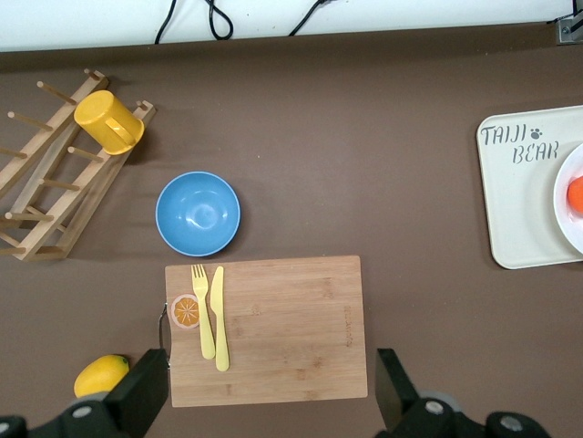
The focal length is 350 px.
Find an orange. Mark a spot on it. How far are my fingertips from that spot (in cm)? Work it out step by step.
Where the fingertips would meet: pixel (272, 356), depth ~ 16.4 cm
Orange: pixel (185, 306), depth ~ 59.0 cm
Forward = object depth - fingertip depth = 59.0 - 16.4 = 42.6 cm
Right of the fingertips ~ -17.2 cm
Down from the fingertips ~ 7.7 cm
Distance = sqrt(forward**2 + right**2 + down**2) = sqrt(42.6**2 + (-17.2)**2 + 7.7**2) = 46.6 cm
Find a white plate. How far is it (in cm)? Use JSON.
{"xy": [569, 219], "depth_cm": 60.7}
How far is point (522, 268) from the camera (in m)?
0.607
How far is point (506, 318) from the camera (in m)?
0.604
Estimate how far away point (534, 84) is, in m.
0.617
